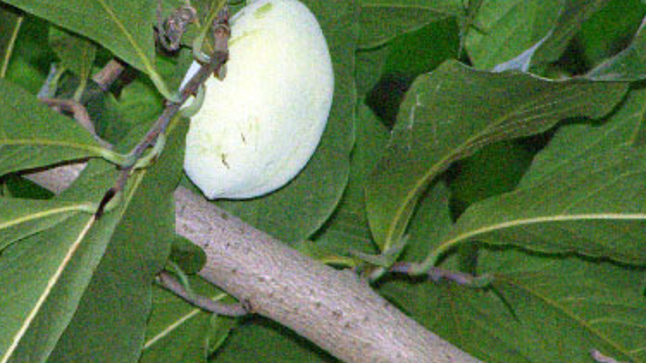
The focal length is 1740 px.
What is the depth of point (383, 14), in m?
0.81
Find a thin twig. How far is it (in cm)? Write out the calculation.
Position in the image: (173, 107)
Edges: (97, 217), (228, 16)
Size in the image = √((228 − 97)² + (217 − 16)²) = 240 px
True size ≈ 9.4 cm
Depth = focal length × true size / size in the image = 1740 × 9.4 / 240 = 68.2 cm
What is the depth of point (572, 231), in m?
0.74
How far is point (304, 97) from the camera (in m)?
0.69
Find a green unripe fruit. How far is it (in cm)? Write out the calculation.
Position in the image: (262, 102)
Edges: (226, 196), (300, 2)
Size in the image = √((300 − 226)² + (196 − 2)²) = 208 px
True size ≈ 8.2 cm
Depth = focal length × true size / size in the image = 1740 × 8.2 / 208 = 68.6 cm
